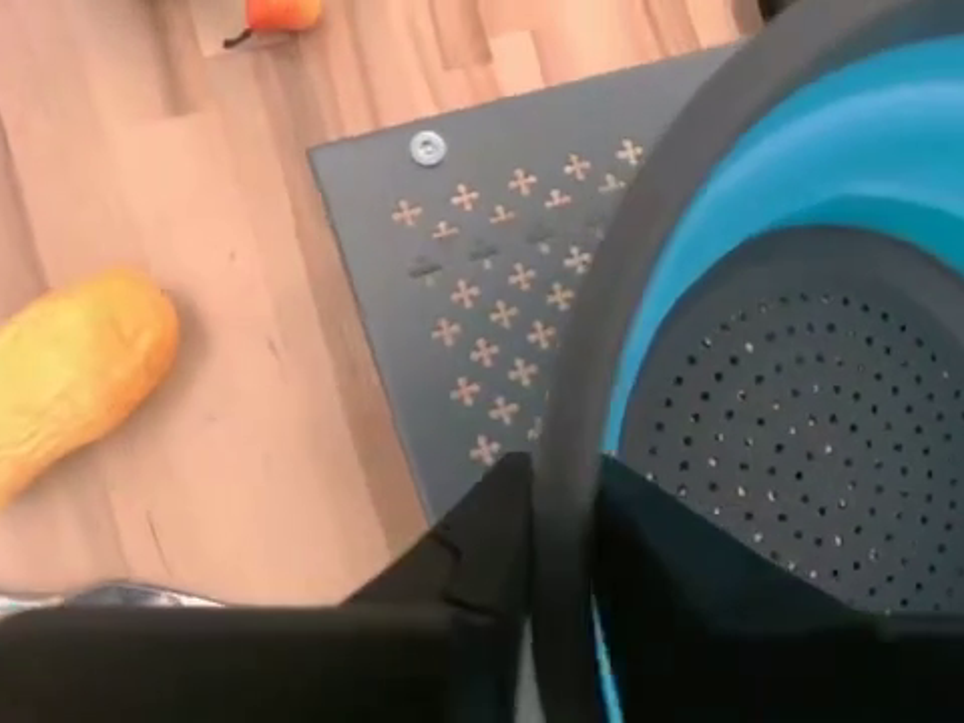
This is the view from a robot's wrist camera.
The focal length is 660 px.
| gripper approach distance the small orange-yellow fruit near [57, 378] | 0.138 metres |
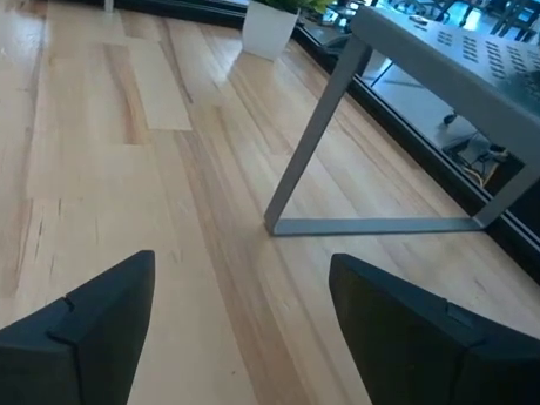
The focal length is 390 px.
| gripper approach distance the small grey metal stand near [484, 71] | 0.050 metres |
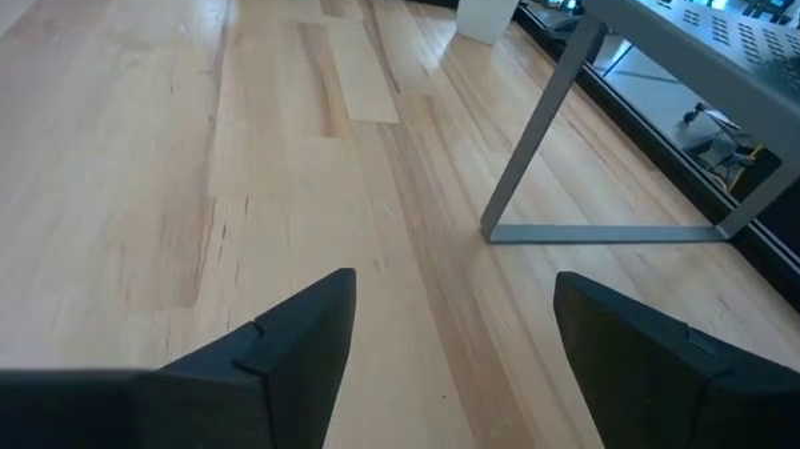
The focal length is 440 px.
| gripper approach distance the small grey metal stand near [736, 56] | 0.047 metres |
